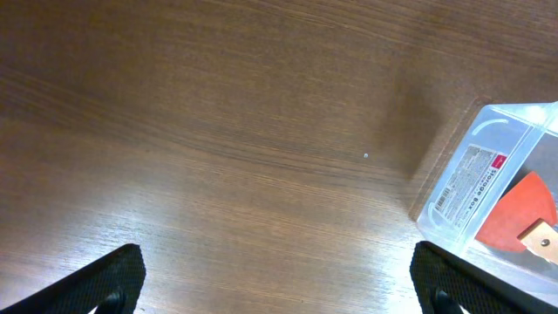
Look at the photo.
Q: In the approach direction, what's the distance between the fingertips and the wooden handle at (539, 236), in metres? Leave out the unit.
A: 0.18
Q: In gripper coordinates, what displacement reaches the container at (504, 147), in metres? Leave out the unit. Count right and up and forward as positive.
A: 0.20, -0.03, 0.16
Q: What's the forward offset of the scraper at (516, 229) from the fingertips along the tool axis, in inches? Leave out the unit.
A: 7
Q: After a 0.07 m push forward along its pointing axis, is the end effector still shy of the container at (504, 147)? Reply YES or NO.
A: YES
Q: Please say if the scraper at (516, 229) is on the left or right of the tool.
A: right
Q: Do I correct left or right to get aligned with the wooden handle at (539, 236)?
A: right
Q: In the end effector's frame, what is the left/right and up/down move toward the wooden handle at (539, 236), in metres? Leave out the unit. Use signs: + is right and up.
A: 0.30, -0.15
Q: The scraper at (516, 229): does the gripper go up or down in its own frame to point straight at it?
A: down
